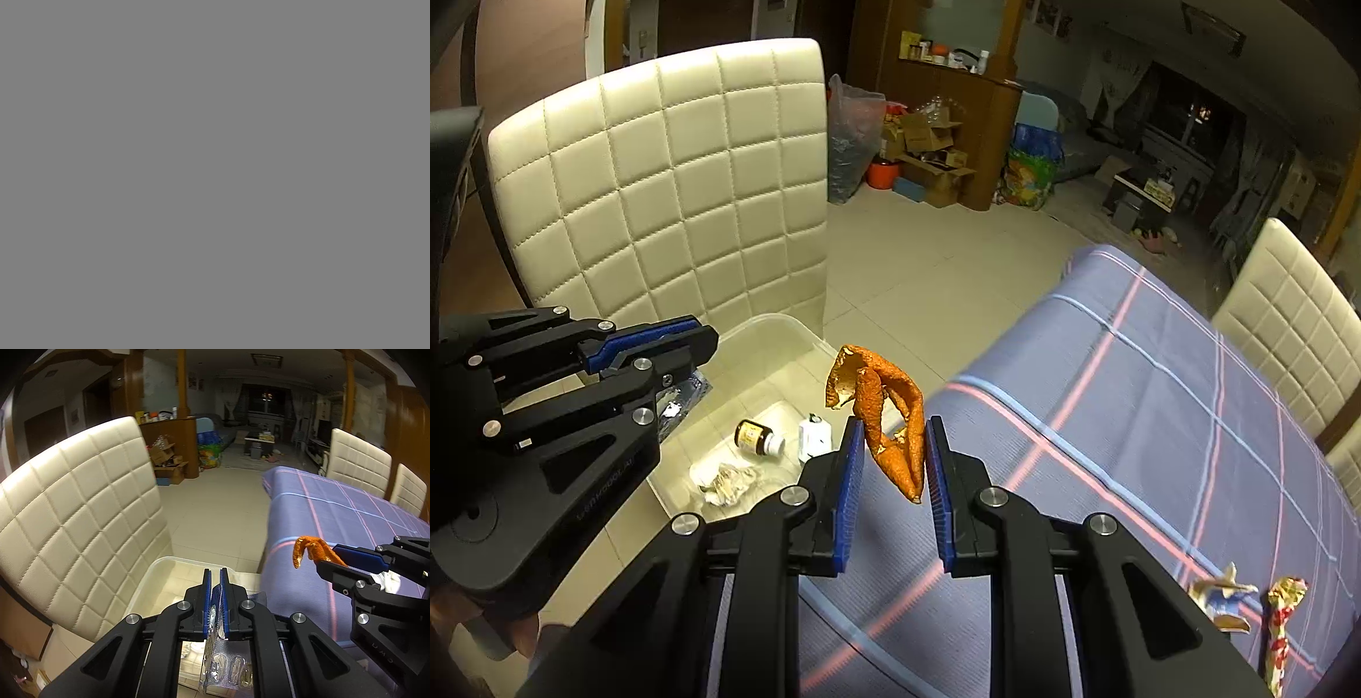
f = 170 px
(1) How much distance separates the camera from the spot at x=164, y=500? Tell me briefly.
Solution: The depth is 1.80 meters.
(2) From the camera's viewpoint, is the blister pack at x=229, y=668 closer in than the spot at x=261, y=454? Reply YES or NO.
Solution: YES.
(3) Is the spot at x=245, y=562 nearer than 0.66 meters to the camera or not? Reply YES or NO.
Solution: NO.
